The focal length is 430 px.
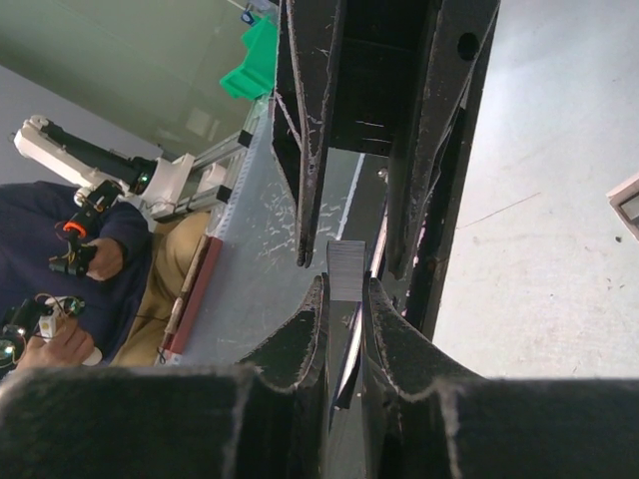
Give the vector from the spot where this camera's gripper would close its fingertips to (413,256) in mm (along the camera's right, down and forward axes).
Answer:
(77, -1, 240)

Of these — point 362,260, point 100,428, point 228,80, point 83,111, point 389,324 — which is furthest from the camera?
point 83,111

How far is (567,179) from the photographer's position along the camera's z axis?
298mm

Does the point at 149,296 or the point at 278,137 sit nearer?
the point at 278,137

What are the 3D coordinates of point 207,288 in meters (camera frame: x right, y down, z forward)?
(-0.188, 0.083, 0.744)

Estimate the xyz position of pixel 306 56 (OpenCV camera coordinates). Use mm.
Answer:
(-4, -59, 138)

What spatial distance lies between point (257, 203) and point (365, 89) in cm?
55.1

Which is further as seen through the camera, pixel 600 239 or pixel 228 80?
pixel 228 80

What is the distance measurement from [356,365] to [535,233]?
0.637 ft

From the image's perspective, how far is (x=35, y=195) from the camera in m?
1.222

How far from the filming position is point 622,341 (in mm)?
232

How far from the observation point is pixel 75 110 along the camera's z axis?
1.999 metres

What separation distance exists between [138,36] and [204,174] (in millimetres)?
928

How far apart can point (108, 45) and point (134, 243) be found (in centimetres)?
99.7

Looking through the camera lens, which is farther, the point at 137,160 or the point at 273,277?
the point at 137,160

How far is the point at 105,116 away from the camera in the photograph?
2.022 metres

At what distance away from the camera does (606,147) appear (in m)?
0.283

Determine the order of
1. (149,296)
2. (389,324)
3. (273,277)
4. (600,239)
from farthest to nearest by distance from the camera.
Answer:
(149,296), (273,277), (600,239), (389,324)

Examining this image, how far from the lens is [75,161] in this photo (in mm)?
943

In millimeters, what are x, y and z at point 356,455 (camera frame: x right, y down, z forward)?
(31, 178, 352)

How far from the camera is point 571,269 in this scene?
10.68 inches

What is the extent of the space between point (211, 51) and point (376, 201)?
54.56 inches

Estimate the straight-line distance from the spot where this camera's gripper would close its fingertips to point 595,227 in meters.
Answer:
0.211

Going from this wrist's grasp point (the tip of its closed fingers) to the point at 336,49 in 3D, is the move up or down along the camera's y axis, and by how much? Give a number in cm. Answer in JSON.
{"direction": "up", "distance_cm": 7.8}

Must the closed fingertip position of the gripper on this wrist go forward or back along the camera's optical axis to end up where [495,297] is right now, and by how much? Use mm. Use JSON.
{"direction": "forward", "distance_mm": 160}

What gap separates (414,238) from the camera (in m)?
0.137

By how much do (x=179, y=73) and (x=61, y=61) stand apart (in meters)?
0.489
